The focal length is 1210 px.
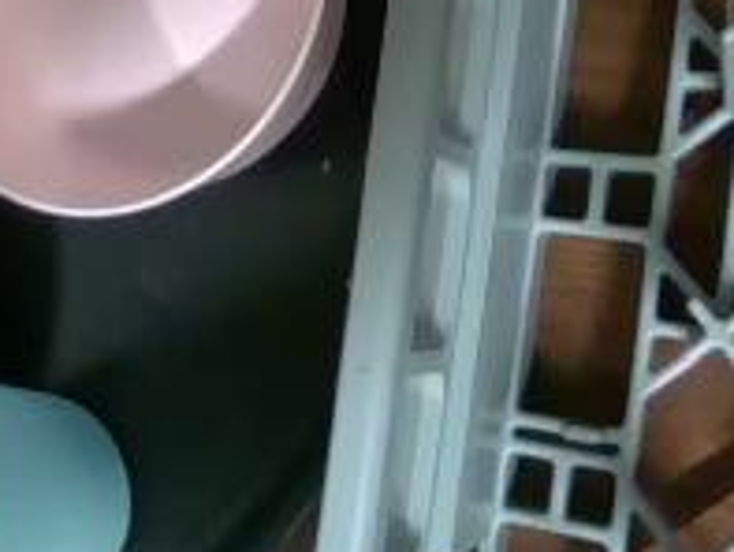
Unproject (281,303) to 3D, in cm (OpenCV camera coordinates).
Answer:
(-2.3, 0.7, 32.1)

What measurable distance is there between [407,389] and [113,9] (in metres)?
0.162

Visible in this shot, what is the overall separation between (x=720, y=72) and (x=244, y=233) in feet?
0.410

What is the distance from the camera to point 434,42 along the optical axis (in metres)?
0.211

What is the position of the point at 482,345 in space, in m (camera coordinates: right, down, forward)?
(0.023, 0.014, 0.256)

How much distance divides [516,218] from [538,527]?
7.5 centimetres

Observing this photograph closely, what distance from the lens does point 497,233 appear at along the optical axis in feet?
0.827

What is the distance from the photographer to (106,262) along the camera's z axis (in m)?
0.336

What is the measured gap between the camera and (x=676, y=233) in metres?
0.283

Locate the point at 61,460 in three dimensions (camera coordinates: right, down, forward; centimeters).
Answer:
(-7.5, 4.5, 29.2)

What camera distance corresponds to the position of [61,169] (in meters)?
0.305

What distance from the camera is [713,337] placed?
27.5 cm

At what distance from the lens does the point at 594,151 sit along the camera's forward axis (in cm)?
29.1

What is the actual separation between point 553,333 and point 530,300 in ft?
0.033

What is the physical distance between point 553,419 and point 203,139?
11.2 cm

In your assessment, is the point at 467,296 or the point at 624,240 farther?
the point at 624,240

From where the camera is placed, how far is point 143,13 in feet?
1.079

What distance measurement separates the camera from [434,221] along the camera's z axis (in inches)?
9.19

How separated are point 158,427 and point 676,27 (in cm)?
16.7
